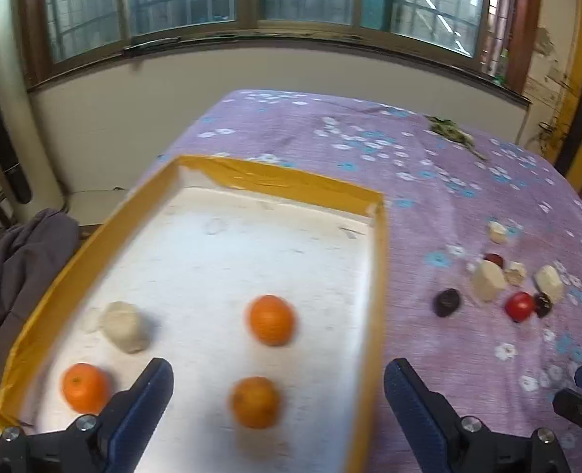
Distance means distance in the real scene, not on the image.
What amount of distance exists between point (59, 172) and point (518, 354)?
2268mm

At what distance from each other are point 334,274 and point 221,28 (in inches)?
54.66

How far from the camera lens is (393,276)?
0.260m

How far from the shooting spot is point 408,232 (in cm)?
30.5

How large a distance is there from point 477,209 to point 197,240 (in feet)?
1.183

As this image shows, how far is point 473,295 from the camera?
242mm

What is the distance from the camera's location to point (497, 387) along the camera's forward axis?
0.575 ft

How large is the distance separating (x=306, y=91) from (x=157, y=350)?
4.151 ft

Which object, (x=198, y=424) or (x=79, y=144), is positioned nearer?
(x=198, y=424)

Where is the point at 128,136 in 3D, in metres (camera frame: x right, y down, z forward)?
(-0.862, -0.577, 1.379)

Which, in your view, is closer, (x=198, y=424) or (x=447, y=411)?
(x=447, y=411)

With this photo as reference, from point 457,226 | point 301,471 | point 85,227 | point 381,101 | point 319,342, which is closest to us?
point 301,471

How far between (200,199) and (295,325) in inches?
7.07

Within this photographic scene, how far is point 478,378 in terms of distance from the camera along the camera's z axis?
0.599ft

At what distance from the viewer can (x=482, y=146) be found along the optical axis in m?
0.560

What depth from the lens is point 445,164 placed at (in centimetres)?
44.8

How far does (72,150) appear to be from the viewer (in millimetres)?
1418

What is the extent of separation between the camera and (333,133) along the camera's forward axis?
486mm

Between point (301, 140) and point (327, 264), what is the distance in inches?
10.27

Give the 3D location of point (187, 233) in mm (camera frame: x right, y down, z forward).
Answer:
(-100, -5, 275)

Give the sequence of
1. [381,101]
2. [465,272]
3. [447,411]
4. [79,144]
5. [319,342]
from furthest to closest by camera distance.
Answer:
[79,144] → [381,101] → [465,272] → [319,342] → [447,411]

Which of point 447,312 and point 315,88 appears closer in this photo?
point 447,312

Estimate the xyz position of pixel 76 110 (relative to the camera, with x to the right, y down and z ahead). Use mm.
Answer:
(-1176, -768, 1244)
